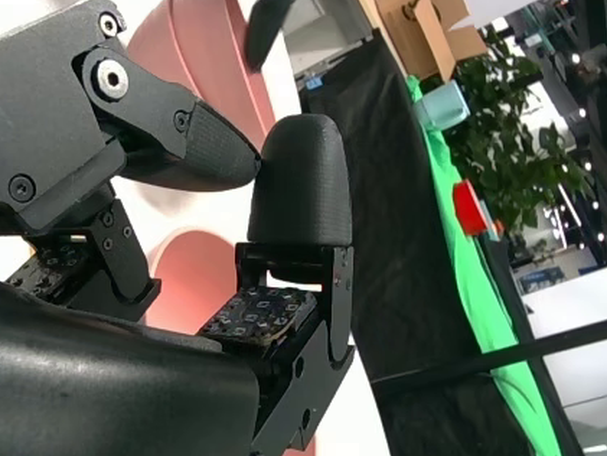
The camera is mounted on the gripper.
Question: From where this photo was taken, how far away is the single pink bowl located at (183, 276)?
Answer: 26.9 centimeters from the camera.

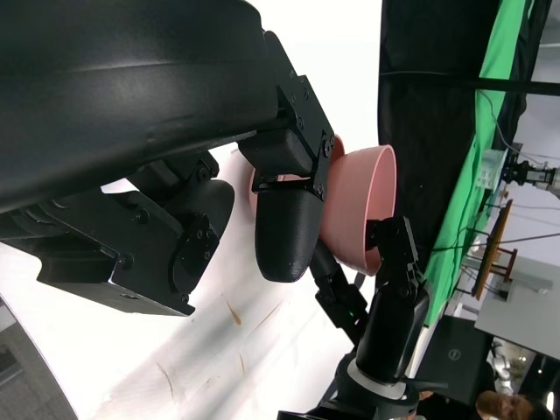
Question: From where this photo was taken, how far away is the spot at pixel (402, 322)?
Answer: 25.0 centimeters from the camera.

